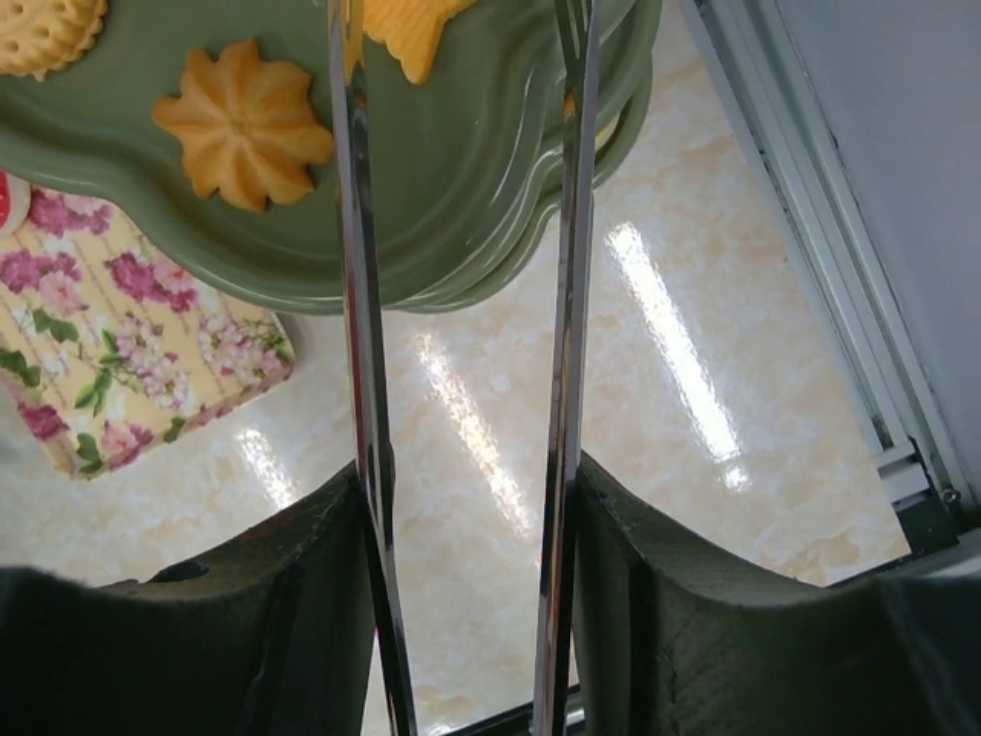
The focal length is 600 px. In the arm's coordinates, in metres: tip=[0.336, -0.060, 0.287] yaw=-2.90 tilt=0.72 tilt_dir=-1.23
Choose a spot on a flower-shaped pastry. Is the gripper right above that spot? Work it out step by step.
Flower-shaped pastry: at (250, 134)
Where the gripper would land: (516, 342)
Error right in the picture ≈ -0.059 m
Error up in the picture ≈ 0.079 m
Picture right, in the arm's axes = (cos(yaw), sin(yaw)) = (cos(-2.90), sin(-2.90)) = (-0.971, -0.239)
Picture up, in the arm's axes = (-sin(yaw), cos(yaw)) = (0.239, -0.971)
Move = error right × picture right + error up × picture up = -0.059 × (-0.971, -0.239) + 0.079 × (0.239, -0.971) = (0.076, -0.063) m
Target = tip + move = (0.336, -0.060) + (0.076, -0.063) = (0.412, -0.123) m
Distance to move = √(0.076² + (-0.063)²) = 0.099 m
Lined up (within 0.02 m)? 0.099 ≥ 0.02, so no
